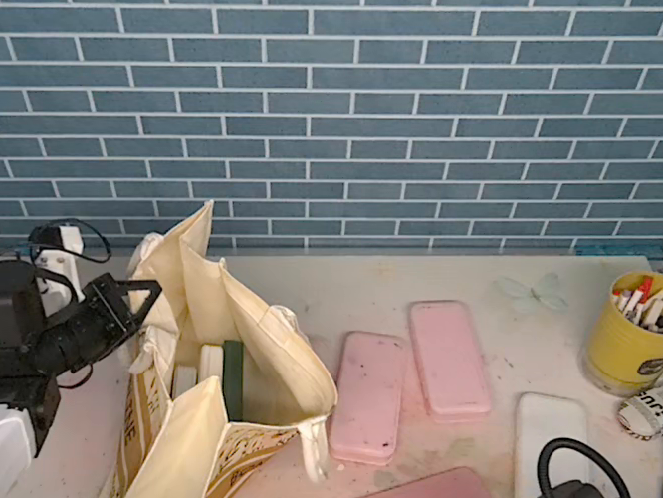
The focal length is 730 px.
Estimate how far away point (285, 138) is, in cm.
109.8
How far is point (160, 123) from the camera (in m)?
1.08
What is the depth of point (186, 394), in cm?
70.9
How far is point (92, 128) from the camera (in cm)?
108.4
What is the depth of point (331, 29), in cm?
96.7
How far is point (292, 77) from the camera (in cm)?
101.7
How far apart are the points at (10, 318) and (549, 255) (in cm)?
91.7
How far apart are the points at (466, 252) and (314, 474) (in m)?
0.64
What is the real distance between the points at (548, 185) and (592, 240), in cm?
16.8
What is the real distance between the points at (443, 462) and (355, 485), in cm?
12.4
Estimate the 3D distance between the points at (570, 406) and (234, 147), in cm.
61.8
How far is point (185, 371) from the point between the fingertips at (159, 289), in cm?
16.7
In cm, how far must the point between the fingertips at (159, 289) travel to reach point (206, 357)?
17.6
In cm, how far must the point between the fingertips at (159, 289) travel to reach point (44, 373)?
19.8
